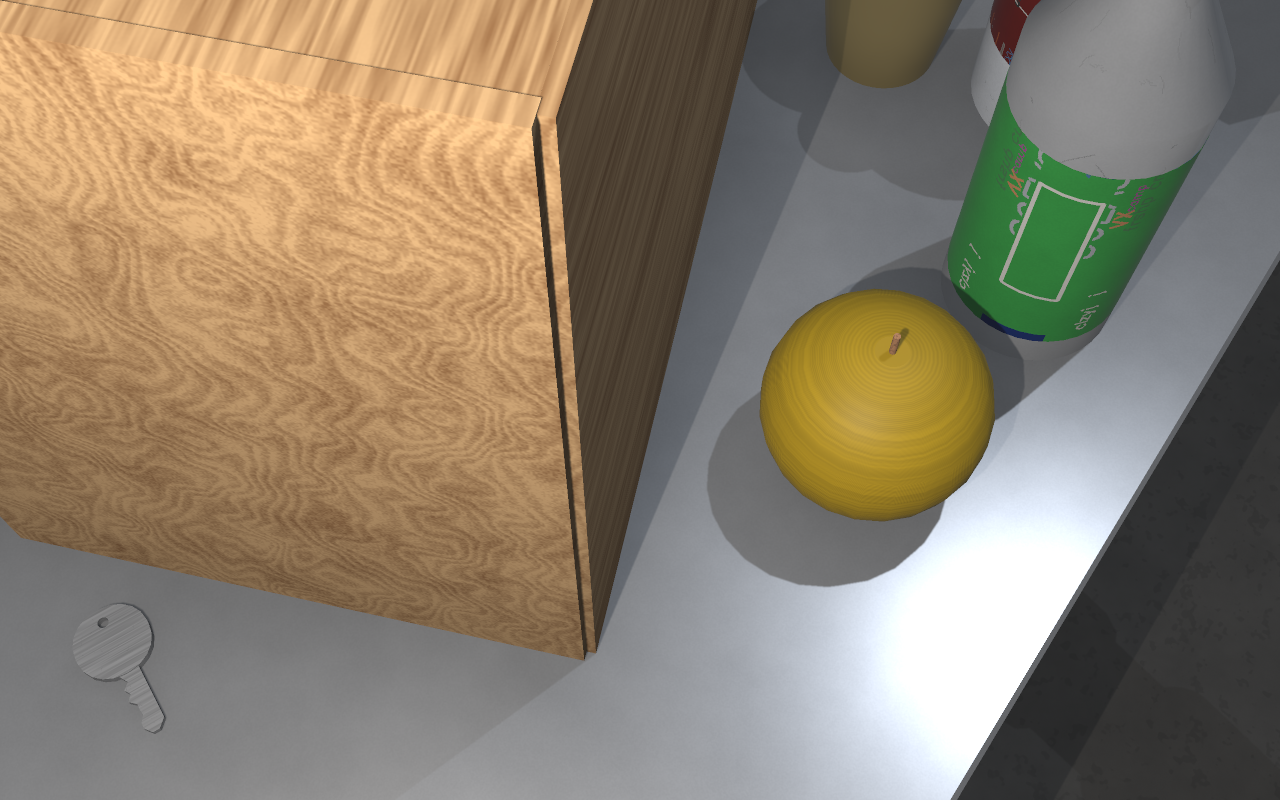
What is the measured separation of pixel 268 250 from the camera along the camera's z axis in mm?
316

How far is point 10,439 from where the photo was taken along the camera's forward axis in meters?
0.455

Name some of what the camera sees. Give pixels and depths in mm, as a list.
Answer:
- key [120,656]: 520 mm

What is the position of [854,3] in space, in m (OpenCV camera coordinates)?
(0.088, -0.163, 0.601)

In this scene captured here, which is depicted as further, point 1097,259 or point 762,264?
point 762,264

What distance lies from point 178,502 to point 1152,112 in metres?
0.332

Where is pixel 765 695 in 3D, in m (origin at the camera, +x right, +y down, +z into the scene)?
(0.045, 0.105, 0.518)

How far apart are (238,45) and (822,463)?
0.284m

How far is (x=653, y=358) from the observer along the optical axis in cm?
52.0

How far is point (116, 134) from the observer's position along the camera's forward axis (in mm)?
289

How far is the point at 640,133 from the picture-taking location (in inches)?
14.62

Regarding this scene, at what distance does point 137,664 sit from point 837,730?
24.9 cm

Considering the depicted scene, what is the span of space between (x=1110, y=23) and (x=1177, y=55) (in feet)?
0.074

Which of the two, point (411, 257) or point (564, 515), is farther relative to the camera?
point (564, 515)

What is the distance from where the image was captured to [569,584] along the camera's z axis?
458mm

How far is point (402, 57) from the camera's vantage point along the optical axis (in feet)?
0.871

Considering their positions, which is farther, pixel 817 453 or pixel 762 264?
pixel 762 264

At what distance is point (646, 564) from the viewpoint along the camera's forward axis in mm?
541
